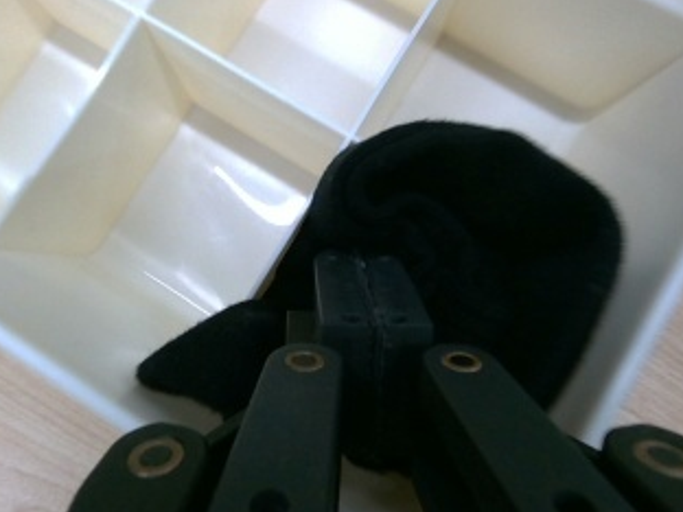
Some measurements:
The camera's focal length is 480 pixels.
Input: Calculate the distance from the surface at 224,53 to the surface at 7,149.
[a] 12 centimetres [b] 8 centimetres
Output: b
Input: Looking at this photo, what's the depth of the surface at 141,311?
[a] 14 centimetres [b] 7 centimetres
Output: a
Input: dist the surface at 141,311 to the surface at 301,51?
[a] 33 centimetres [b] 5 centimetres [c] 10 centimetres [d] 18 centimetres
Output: c
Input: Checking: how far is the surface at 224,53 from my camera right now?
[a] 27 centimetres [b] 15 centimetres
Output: b
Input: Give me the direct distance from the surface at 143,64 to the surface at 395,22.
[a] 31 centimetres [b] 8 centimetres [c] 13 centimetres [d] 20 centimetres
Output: b
